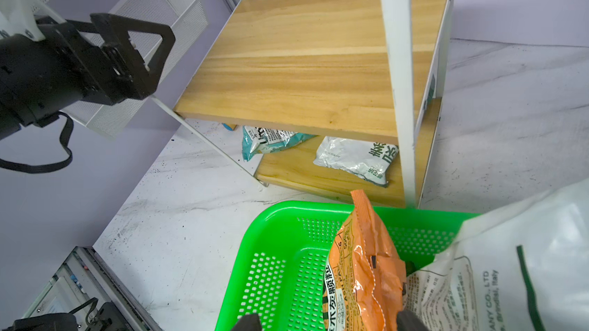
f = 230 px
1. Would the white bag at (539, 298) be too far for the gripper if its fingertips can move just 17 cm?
No.
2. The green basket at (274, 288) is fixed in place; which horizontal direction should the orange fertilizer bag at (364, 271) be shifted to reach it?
Left.
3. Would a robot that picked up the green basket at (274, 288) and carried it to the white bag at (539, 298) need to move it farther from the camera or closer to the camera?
Closer.
